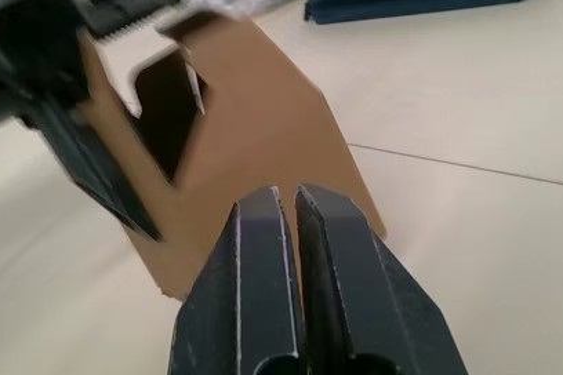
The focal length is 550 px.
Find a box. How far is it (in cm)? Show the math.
Location: (262, 131)
Edge pixels: (130, 179), (325, 101)
Apparent size = sqrt((325 - 130)^2 + (179 - 101)^2) = 210 px
Real size: about 7.3 cm
Depth = focal length * real size / apparent size = 550 * 7.3 / 210 = 19.1 cm
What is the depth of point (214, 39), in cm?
18.1
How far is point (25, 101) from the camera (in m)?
0.192
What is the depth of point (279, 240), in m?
0.074
